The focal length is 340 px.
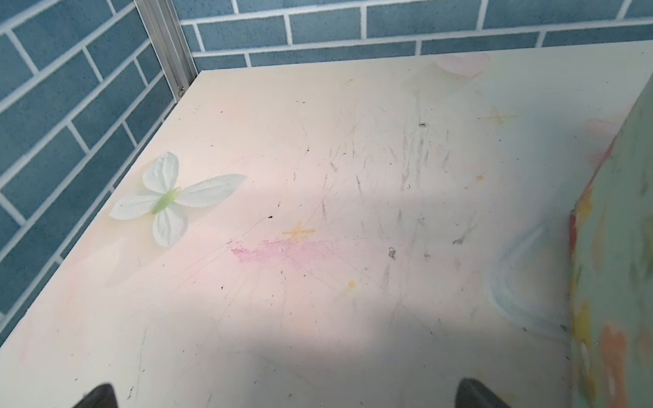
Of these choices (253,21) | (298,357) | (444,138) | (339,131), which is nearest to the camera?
(298,357)

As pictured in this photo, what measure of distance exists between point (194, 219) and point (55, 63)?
0.204 meters

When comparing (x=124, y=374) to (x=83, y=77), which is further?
(x=83, y=77)

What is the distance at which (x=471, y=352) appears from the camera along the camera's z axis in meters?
0.189

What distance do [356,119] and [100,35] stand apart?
0.951 ft

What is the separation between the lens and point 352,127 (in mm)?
327

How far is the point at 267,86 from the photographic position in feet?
1.292

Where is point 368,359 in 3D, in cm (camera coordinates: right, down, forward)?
(2.1, 7.8, 19.0)

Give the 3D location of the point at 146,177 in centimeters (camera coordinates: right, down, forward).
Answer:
(-17.5, -2.3, 31.4)

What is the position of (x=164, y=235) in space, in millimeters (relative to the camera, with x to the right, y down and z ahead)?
(-132, 24, 265)

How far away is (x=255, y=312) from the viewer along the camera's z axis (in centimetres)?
21.4

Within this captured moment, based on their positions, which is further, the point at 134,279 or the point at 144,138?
the point at 144,138

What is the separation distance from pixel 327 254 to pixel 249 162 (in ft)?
0.408

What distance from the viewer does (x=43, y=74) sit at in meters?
0.286

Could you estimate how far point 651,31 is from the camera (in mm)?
377

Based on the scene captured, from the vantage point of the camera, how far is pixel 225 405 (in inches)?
7.08

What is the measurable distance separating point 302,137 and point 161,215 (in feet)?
0.469

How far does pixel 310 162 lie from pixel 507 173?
0.149 meters

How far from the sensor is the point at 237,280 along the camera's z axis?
0.755 feet

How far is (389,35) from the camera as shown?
0.405 metres

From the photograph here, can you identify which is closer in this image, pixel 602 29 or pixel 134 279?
pixel 134 279

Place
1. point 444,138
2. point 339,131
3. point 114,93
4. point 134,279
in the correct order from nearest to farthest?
point 134,279 → point 444,138 → point 339,131 → point 114,93

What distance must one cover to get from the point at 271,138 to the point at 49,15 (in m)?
0.232
